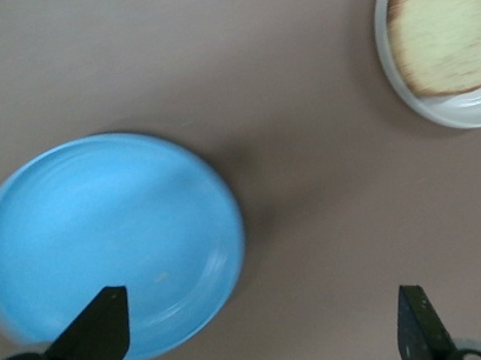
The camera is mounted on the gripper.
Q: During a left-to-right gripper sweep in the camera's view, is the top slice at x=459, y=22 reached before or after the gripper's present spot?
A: After
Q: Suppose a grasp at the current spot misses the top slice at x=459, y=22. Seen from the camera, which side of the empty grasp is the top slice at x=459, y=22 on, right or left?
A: Right
